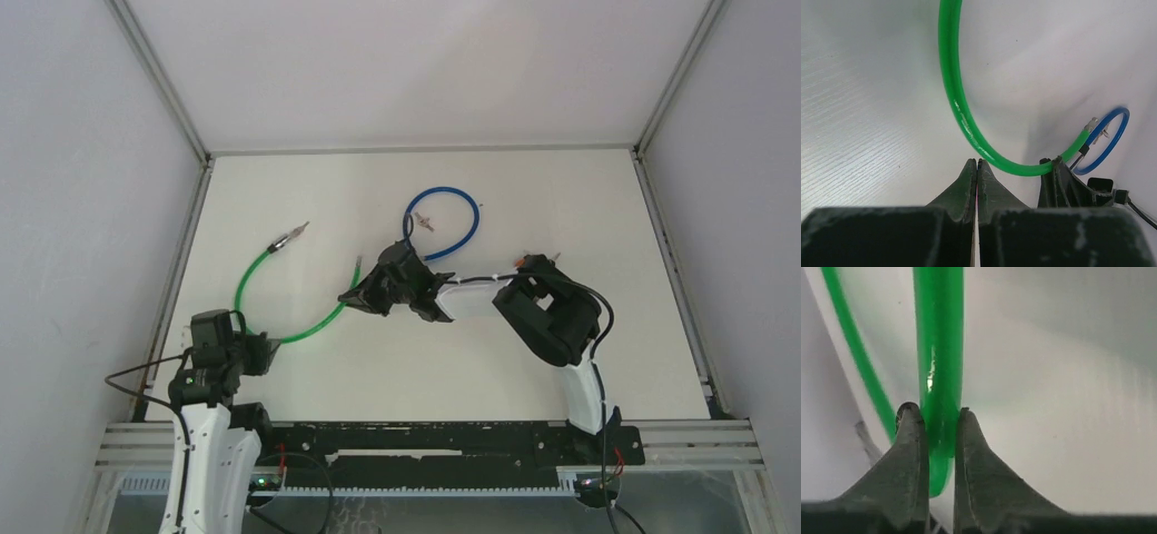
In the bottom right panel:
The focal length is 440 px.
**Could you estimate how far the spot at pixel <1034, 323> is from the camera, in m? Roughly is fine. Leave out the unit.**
0.16

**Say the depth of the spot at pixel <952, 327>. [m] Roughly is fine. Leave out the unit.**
0.11

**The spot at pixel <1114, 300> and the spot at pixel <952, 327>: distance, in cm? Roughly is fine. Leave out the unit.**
5

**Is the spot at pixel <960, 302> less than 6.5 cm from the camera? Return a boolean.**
false

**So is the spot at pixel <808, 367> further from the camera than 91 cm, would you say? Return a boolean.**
false

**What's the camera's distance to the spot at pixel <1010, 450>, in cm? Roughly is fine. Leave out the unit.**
23

